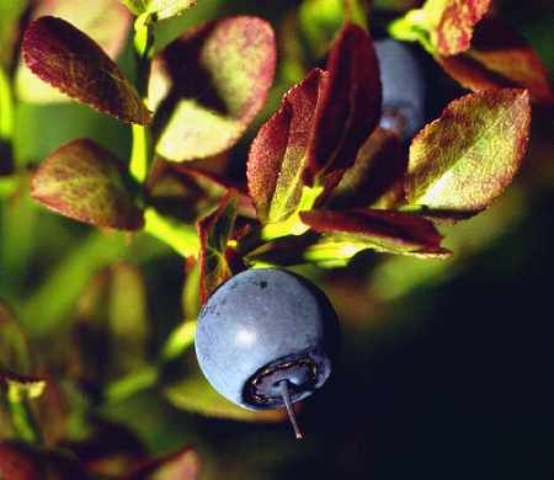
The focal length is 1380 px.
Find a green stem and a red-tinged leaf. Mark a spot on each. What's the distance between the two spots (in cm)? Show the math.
Green stem: pixel (142, 88), depth ≈ 8.2 cm
Red-tinged leaf: pixel (345, 104), depth ≈ 7.5 cm
Difference across the image ≈ 1.2 cm
Depth difference = 8.2 - 7.5 = 0.7 cm
Distance = √(difference across the image² + depth difference²) = √(1.2² + 0.7²) = 1.4 cm
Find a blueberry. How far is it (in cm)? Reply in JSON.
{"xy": [266, 339], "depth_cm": 7.7}
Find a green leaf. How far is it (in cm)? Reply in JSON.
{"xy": [372, 234], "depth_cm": 7.3}
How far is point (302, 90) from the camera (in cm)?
7.5
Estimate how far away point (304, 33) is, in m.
0.100
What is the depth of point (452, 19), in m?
0.085
